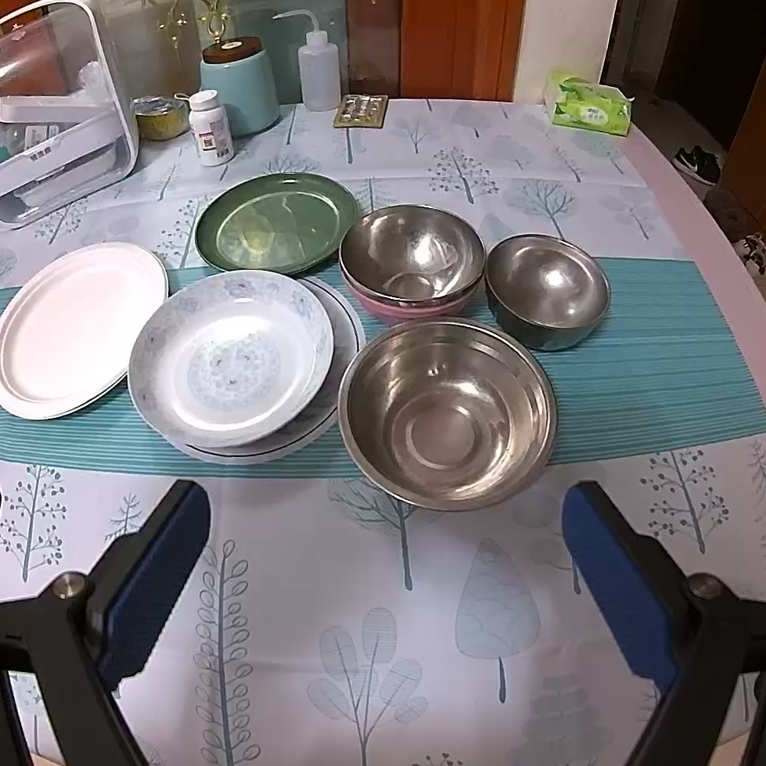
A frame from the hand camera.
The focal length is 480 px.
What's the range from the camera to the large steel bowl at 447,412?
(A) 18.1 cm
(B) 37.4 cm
B
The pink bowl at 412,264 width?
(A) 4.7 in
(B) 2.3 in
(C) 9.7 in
A
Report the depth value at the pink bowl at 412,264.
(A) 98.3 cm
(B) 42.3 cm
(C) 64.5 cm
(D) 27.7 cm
B
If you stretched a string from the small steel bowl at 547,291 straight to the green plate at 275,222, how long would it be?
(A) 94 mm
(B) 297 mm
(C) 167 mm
B
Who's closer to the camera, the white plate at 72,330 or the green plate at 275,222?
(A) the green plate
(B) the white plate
B
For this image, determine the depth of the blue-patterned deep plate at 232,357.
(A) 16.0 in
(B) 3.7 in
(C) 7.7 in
A
